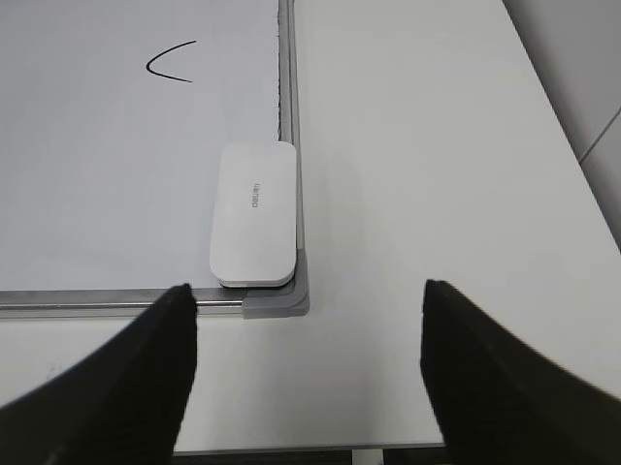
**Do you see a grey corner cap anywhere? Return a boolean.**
True

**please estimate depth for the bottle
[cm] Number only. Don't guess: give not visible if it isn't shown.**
not visible

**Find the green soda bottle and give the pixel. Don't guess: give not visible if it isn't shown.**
not visible

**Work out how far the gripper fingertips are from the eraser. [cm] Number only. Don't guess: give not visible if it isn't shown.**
23.1

